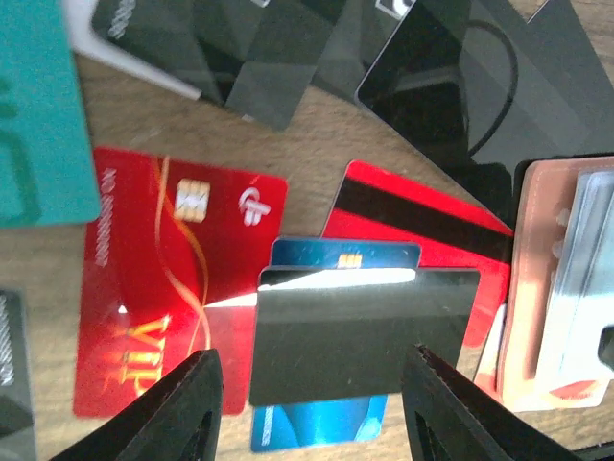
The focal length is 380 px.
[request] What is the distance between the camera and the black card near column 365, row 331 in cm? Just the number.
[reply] 14.0
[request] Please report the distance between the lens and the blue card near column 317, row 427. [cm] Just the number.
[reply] 14.6
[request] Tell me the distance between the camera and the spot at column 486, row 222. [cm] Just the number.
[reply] 14.1
